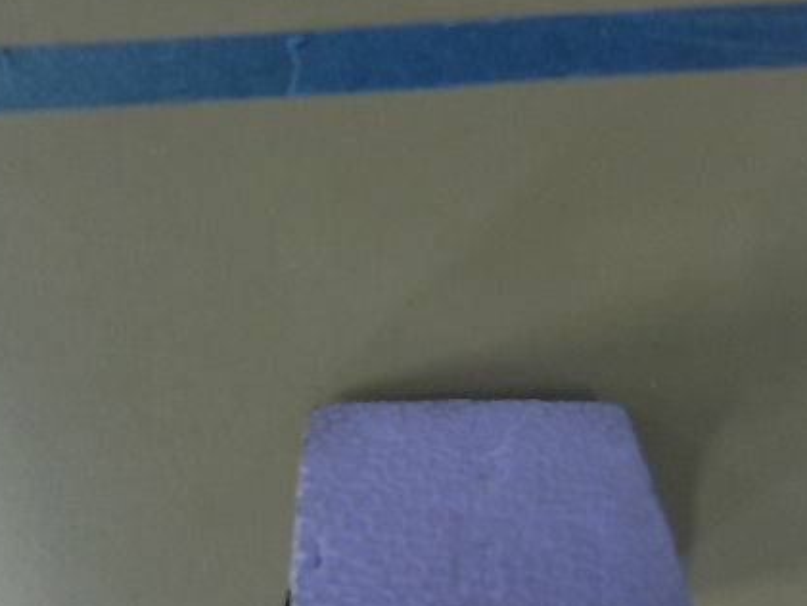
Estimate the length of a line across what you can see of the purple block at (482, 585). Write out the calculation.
Physical span ≈ 5.7 cm
Endpoints: (292, 585), (683, 585)
Span in the image = 683 - 292 = 391 px
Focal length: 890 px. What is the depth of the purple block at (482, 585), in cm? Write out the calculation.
Depth = focal length × physical span / span in the image = 890 × 5.7 / 391 = 13.0 cm
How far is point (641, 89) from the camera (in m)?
0.145
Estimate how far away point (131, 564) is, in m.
0.187
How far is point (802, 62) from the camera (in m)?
0.144
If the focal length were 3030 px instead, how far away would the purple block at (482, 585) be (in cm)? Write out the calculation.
Depth = focal length × physical span / span in the image = 3030 × 5.7 / 391 = 44.2 cm
